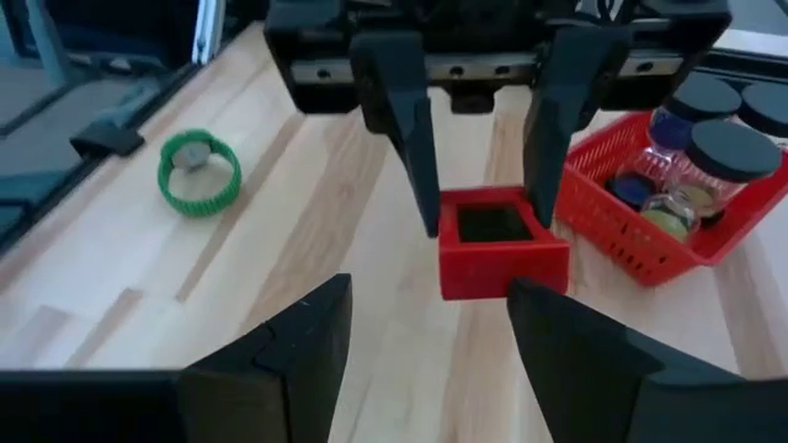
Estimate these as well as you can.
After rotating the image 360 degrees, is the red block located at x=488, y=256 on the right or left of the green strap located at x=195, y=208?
right
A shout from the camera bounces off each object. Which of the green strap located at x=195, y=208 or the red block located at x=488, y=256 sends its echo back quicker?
the red block
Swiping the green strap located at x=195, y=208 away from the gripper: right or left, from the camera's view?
left
